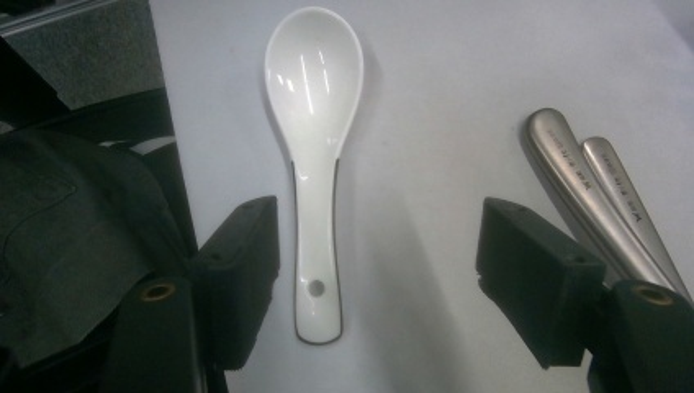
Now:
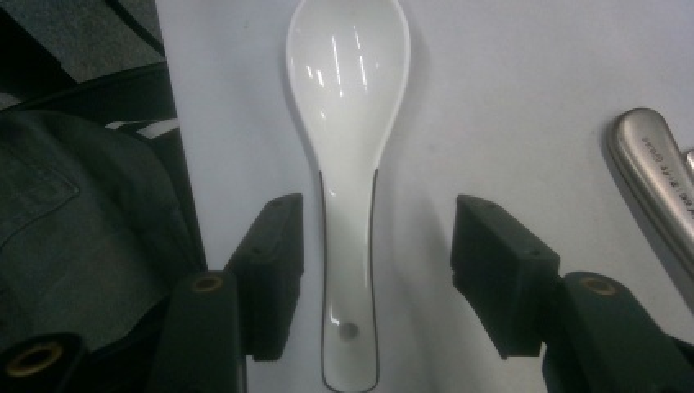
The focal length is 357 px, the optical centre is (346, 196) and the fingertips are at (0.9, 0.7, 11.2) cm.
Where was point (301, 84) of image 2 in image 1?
[275, 90]
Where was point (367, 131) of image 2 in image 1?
[330, 128]
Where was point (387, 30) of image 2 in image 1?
[345, 51]
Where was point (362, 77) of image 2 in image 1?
[326, 86]
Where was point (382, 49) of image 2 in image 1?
[341, 65]
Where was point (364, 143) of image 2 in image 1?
[327, 137]
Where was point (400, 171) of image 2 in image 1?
[359, 163]
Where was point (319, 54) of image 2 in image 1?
[290, 67]
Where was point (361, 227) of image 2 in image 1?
[325, 203]
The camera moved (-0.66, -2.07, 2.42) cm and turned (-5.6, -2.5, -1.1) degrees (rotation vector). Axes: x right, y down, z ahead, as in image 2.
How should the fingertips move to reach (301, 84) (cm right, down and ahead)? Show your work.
Same point in image 1: (275, 90)
Lens distortion: small
Corrected for the turn = (275, 90) rotated by (5.6, 2.5, 1.1) degrees = (291, 51)
Disparity in y = 51 − 84 = -33 px
Pixels from centre = 51 − 196 = -145 px
Depth = (focal length × move down − pixels from centre × move ahead) / disparity = (357 × (-2.07) − (-145) × 2.42) / (-33) = (-738.99 − (-350.9)) / (-33) = -388.09 / (-33) = 11.8 cm
Right of the camera = (x − centre x) × depth / focal length = (301 − 346) × 11.8 / 357 = -1.5 cm
Down from the camera = (y − centre y) × depth / focal length = (84 − 196) × 11.8 / 357 = -3.7 cm
From the fingertips = (right, down, depth) − fingertips = (-1.5, -3.7, 11.8) − (0.9, 0.7, 11.2) = (-2.4, -4.4, 0.6) cm
Between the fingers? no
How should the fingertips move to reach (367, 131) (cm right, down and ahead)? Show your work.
Same point in image 1: (330, 128)
Lens distortion: small
Corrected for the turn = (330, 128) rotated by (5.6, 2.5, 1.1) degrees = (347, 91)
Disparity in y = 91 − 131 = -40 px
Pixels from centre = 91 − 196 = -105 px
Depth = (focal length × move down − pixels from centre × move ahead) / disparity = (357 × (-2.07) − (-105) × 2.42) / (-40) = (-738.99 − (-254.1)) / (-40) = -484.89 / (-40) = 12.1 cm
Right of the camera = (x − centre x) × depth / focal length = (367 − 346) × 12.1 / 357 = 0.7 cm
Down from the camera = (y − centre y) × depth / focal length = (131 − 196) × 12.1 / 357 = -2.2 cm
From the fingertips = (right, down, depth) − fingertips = (0.7, -2.2, 12.1) − (0.9, 0.7, 11.2) = (-0.2, -2.9, 0.9) cm
Between the fingers? no
